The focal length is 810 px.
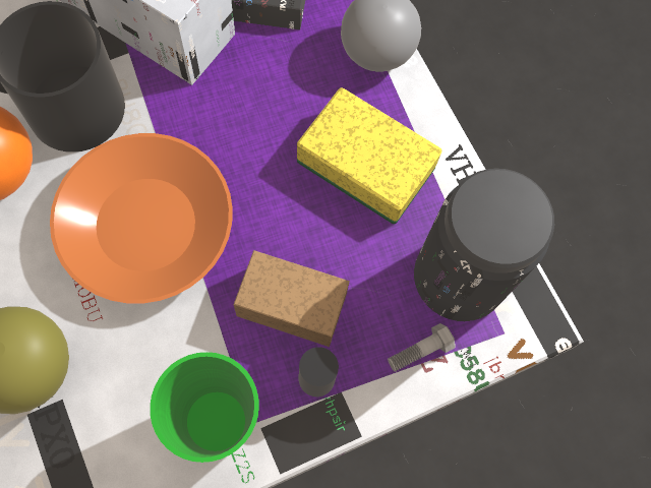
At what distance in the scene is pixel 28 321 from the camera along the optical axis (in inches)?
22.04

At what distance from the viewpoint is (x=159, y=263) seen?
63.7cm

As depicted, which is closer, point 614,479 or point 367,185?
point 367,185

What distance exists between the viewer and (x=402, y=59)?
0.668 metres

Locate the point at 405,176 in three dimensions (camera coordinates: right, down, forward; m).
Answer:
(0.062, -0.053, 0.635)

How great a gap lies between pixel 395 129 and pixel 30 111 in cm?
28.3

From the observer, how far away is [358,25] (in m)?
0.652

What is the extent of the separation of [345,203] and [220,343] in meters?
0.152

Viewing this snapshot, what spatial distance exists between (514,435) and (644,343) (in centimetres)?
27.5

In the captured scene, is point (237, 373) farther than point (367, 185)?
No

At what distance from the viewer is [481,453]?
130.4 centimetres

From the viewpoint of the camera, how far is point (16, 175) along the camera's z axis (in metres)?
0.615

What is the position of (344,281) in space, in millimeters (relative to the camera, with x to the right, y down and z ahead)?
(14, 28, 603)

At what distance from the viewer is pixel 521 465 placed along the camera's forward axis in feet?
4.268

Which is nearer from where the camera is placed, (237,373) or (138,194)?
(237,373)

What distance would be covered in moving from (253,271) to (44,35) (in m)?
0.257

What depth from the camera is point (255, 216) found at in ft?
2.156
